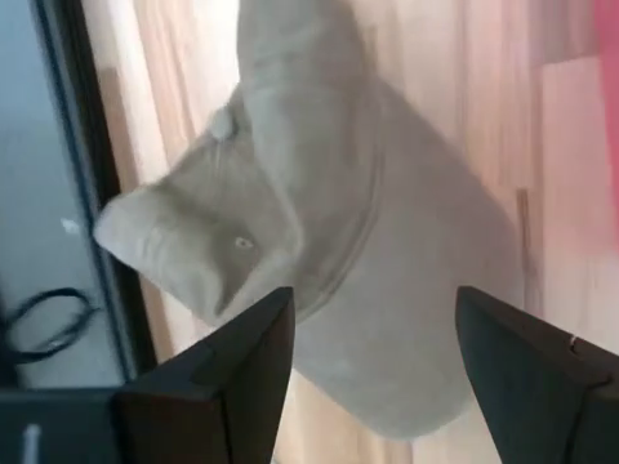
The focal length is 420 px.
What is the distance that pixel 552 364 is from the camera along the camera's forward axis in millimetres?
63

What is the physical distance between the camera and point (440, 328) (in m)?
0.176

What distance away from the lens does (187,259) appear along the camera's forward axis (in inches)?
8.34

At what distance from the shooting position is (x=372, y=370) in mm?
186

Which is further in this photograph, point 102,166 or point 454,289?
point 102,166

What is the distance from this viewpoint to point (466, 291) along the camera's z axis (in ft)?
0.329

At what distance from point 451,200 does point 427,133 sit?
3.5 centimetres

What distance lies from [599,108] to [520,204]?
0.050m

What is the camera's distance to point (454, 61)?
0.607 ft

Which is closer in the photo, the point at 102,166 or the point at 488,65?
the point at 488,65

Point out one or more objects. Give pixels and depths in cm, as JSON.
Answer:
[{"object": "tan hat", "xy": [348, 232], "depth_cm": 17.5}]

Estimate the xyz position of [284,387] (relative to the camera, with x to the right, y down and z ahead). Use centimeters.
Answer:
(-0.5, 3.5, 9.3)

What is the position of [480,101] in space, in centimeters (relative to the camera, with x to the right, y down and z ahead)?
(7.7, -5.9, 18.4)

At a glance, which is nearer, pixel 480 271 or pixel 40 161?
pixel 480 271

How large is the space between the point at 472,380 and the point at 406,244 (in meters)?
0.090

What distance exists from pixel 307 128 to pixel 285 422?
198 millimetres

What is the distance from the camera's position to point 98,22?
26.9cm

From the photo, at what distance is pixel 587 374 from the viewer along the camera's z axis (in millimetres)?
59
